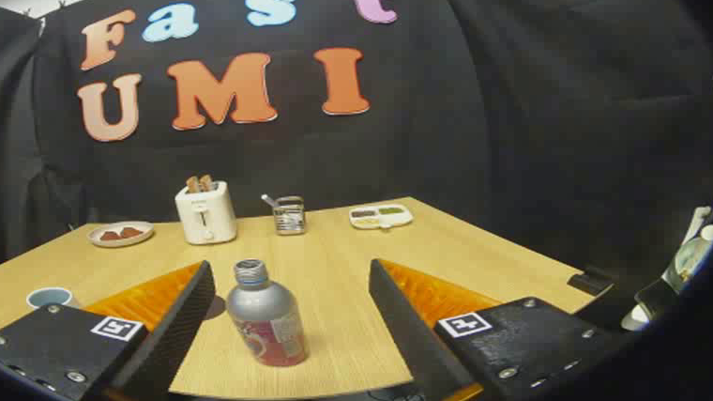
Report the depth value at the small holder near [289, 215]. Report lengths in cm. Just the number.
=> 74.2
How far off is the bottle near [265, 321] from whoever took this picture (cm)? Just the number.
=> 25.1
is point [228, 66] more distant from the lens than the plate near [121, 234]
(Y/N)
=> Y
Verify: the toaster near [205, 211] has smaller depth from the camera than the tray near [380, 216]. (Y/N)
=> Y
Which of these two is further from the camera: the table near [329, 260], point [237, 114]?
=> point [237, 114]
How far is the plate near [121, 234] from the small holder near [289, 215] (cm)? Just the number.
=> 51.3
